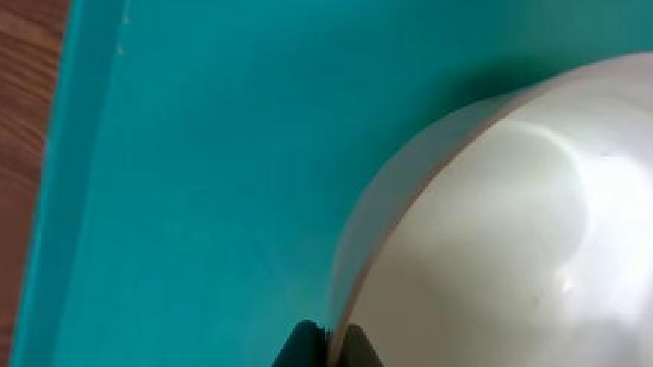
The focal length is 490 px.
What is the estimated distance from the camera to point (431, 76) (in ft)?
0.623

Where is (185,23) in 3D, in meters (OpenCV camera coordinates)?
(-0.061, -0.069, 0.209)

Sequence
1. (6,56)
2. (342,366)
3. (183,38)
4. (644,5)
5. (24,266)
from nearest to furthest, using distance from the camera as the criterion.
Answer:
(342,366) < (644,5) < (183,38) < (6,56) < (24,266)

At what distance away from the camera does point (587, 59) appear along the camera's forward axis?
0.175 metres

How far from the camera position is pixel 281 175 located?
0.216 meters

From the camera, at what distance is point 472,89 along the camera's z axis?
0.615ft

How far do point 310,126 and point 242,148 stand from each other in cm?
3.3

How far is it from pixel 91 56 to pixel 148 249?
0.312 ft

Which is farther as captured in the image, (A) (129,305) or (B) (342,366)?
(A) (129,305)

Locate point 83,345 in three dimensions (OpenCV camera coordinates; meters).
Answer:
(-0.133, 0.089, 0.270)

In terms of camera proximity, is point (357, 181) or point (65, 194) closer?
point (357, 181)

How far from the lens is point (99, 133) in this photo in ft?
0.763

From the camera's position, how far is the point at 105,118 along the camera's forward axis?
0.230 metres

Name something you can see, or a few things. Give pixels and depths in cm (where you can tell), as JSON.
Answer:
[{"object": "teal tray", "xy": [227, 68], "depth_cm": 21.0}, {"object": "small white bowl", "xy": [558, 248]}]

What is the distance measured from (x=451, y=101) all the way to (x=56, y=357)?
0.252 metres

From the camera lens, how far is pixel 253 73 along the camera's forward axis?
0.207 metres

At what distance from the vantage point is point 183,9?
8.19 inches

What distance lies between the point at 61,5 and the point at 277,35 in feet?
0.357
